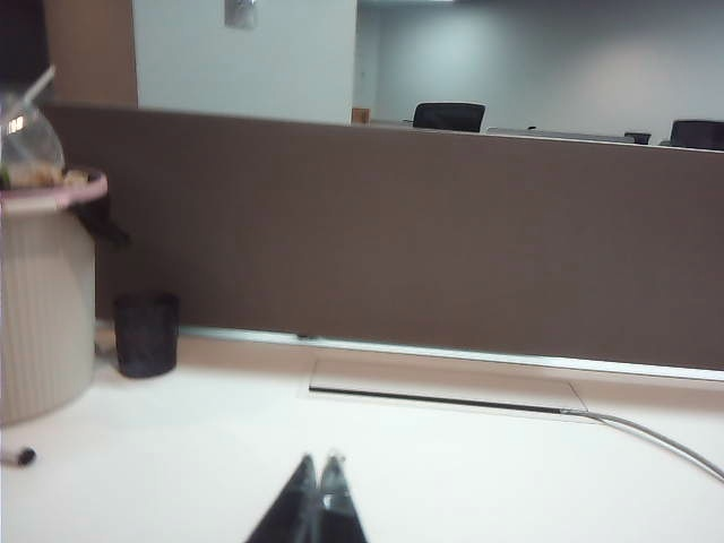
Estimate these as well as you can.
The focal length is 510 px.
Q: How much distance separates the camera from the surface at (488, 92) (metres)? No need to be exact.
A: 3.88
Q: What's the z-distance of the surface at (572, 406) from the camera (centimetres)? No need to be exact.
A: 69
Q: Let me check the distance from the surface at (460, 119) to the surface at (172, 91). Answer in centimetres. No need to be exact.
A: 146
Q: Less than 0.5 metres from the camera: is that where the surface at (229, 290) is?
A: No.
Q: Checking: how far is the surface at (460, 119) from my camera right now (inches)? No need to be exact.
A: 89
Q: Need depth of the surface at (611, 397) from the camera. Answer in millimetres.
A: 724
